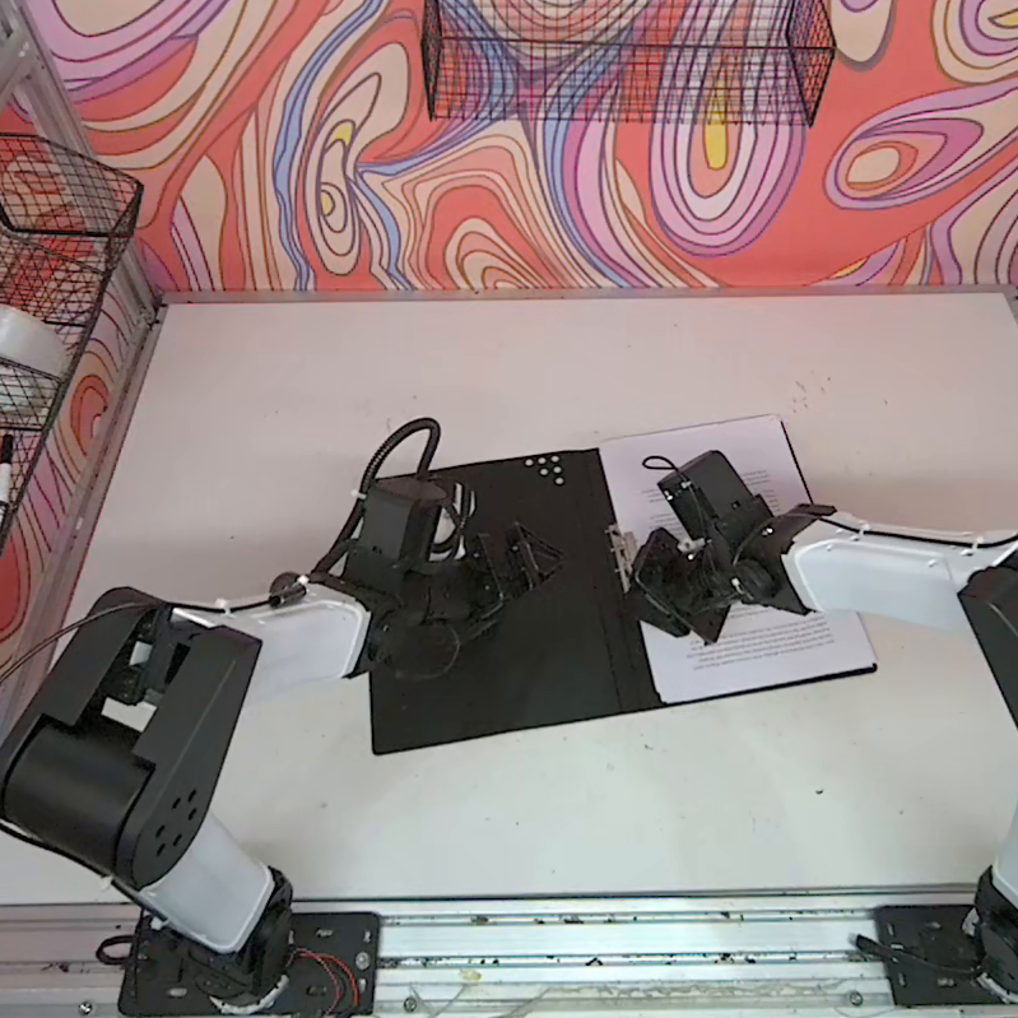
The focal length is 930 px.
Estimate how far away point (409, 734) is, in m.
0.870
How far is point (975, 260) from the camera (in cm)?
126.9
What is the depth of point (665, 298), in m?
1.270
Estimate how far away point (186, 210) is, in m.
1.170
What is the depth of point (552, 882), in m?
0.797
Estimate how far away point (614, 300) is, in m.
1.267
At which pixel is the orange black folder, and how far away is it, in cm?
(576, 649), 91.6 cm
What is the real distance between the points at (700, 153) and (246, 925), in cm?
90.3
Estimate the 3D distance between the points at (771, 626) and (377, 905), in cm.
44.2
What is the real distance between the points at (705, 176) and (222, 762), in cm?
88.1
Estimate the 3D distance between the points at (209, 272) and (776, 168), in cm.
74.7
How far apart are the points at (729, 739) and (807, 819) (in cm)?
9.3
